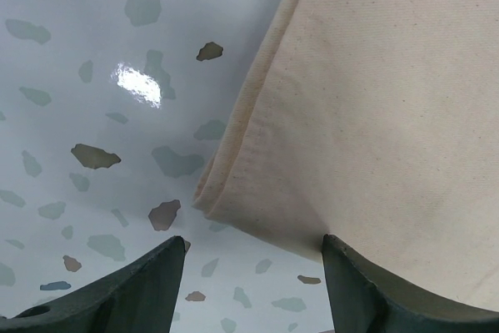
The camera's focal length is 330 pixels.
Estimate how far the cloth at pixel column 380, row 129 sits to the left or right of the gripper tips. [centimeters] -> 5.4 cm right
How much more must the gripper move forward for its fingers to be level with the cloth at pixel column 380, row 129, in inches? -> Approximately 1.1 in
